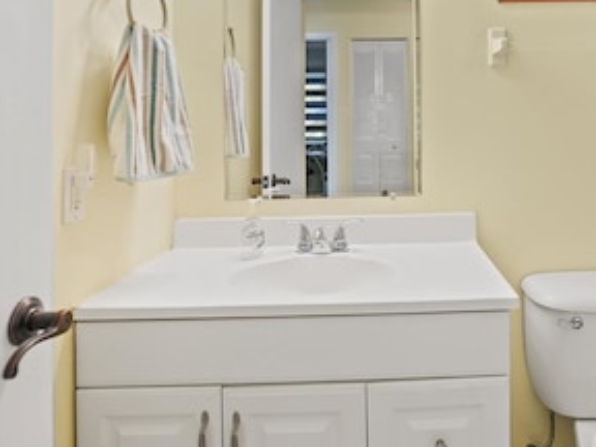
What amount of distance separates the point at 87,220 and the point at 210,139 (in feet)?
1.82

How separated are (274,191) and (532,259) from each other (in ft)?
2.73

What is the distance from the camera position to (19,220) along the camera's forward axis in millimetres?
731

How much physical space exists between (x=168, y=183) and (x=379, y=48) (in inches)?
29.9

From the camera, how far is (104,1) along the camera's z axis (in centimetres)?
127

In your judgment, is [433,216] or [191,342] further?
[433,216]

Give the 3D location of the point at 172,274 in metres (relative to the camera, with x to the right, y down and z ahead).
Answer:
(-0.30, 0.11, 1.44)

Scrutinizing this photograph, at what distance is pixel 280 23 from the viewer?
1.66 metres

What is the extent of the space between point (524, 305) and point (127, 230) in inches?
43.7

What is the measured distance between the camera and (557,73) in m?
1.53

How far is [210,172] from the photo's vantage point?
174 centimetres

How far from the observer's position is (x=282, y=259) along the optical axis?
156cm

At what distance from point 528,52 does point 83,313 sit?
1.37 m

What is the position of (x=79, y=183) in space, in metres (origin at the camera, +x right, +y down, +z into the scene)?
(-0.44, -0.09, 1.20)

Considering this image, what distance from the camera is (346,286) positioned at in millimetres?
1541

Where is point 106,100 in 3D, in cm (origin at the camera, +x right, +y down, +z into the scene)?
(-43, -29, 132)

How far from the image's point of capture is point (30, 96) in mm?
723

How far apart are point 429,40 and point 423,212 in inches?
21.2

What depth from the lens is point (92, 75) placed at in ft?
4.10

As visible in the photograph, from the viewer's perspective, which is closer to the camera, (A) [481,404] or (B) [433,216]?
(A) [481,404]

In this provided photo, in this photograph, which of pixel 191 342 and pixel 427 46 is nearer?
pixel 191 342
